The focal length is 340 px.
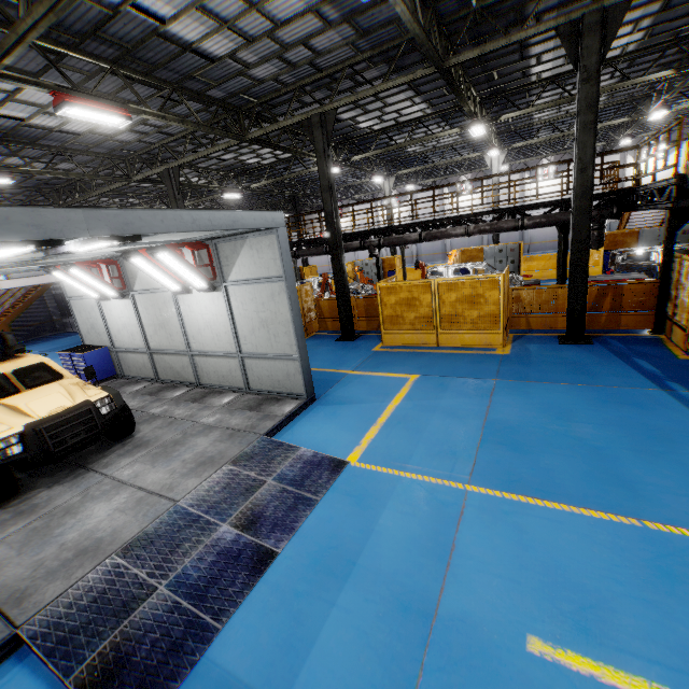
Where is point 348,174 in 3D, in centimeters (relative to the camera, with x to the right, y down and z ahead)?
(30, -1345, 2733)

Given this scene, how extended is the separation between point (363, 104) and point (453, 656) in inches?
681

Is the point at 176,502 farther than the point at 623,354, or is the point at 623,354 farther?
the point at 623,354

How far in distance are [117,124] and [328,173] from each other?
6.28 m

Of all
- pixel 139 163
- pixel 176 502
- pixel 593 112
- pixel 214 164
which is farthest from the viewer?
pixel 214 164

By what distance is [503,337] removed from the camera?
10.5 meters

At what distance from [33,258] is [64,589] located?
6101 mm

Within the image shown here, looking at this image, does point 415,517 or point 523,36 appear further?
point 523,36

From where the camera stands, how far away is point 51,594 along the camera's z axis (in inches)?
161

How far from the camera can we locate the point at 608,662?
116 inches

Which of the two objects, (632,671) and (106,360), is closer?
(632,671)

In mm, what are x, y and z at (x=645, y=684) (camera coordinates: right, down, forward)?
(2424, 2736, 2775)

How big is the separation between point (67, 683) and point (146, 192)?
1123 inches

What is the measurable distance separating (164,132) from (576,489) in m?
18.2

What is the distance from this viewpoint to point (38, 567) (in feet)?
14.8

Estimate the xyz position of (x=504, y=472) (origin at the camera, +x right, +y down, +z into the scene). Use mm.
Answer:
(2474, 1975, 5332)

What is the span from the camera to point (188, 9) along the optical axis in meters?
7.66

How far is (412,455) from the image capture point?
6.03 meters

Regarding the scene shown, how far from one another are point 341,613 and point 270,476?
260 centimetres

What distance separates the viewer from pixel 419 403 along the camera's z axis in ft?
25.8

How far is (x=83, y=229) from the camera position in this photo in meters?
4.21

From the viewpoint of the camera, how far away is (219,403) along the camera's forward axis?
890 centimetres

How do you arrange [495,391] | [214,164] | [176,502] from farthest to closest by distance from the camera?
[214,164] > [495,391] > [176,502]
